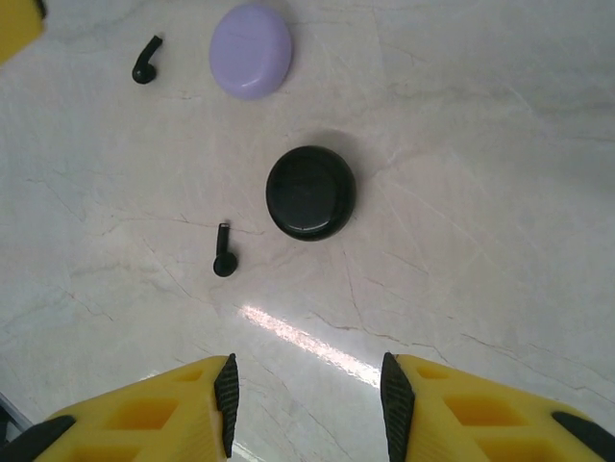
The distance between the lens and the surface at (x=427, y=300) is 186 millimeters.
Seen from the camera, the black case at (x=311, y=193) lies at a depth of 190 millimeters.
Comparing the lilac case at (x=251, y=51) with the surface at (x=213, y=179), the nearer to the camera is the lilac case at (x=251, y=51).
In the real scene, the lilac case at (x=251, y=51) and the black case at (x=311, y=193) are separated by 83 millimeters, point to point.
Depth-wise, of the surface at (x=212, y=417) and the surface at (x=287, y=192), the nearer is the surface at (x=212, y=417).
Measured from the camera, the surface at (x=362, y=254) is 199 millimeters away.
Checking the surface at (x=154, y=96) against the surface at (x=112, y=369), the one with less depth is the surface at (x=154, y=96).
